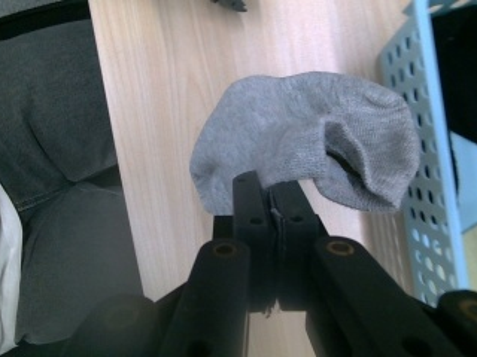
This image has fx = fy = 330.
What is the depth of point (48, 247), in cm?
36.5
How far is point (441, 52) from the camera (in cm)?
22.1
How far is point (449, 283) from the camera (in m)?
0.18
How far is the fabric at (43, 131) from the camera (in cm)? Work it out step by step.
Actual size ≈ 18.1 cm
Edges: (12, 38), (62, 189)
Apparent size = √((62 - 12)² + (189 - 38)²) = 159 px
Distance from the camera = focal length · actual size / apparent size = 330 · 18.1 / 159 = 37.6 cm
